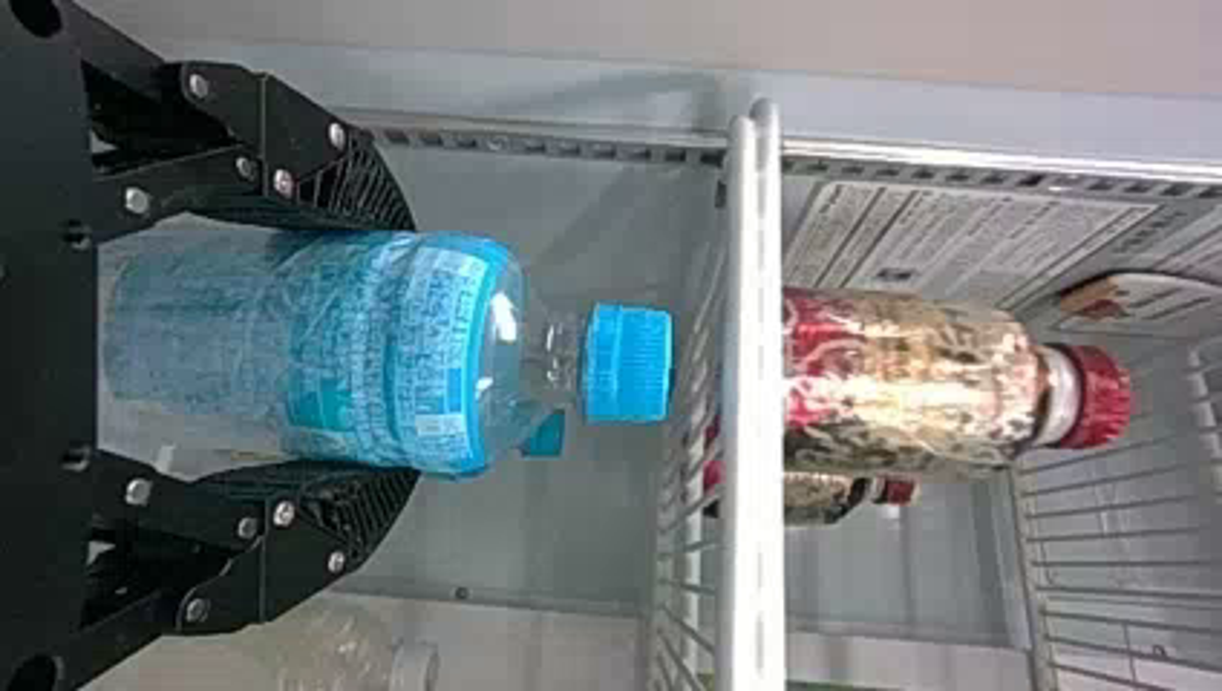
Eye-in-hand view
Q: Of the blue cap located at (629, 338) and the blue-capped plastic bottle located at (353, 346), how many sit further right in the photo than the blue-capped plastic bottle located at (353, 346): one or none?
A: one
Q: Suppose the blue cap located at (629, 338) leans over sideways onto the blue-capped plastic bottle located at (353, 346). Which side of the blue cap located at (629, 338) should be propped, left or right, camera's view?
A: left
